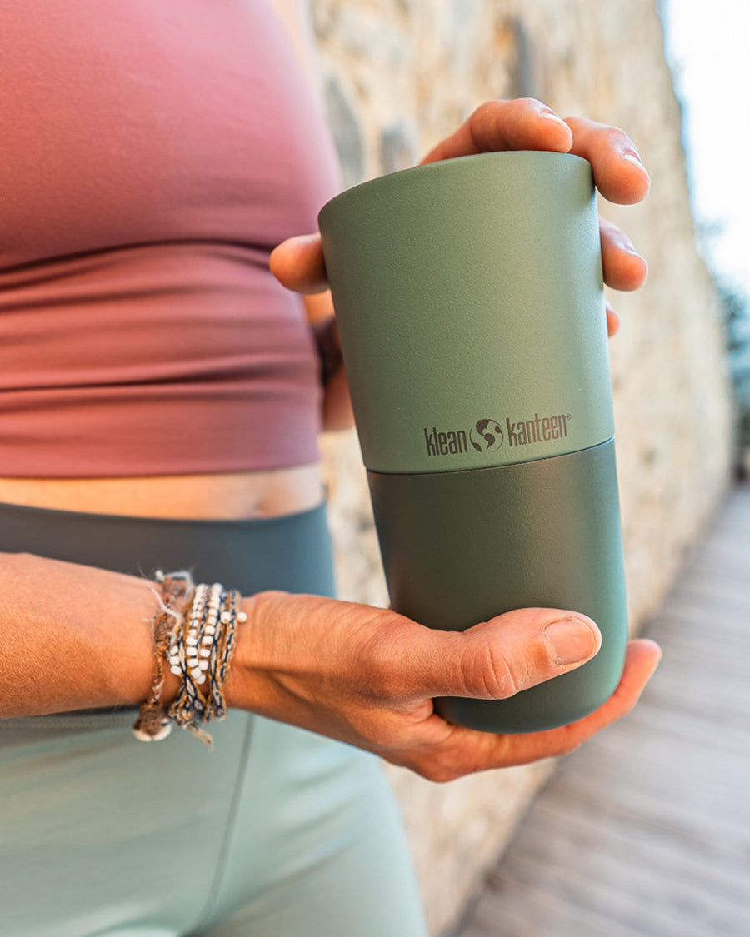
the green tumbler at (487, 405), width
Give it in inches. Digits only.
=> 2.8
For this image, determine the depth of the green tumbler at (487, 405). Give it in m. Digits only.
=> 0.289
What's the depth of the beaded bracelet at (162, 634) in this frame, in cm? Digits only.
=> 32.5
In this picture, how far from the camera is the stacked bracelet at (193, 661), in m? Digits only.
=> 0.323
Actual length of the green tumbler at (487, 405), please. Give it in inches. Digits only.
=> 6.4
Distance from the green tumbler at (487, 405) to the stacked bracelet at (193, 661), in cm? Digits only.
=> 12.1
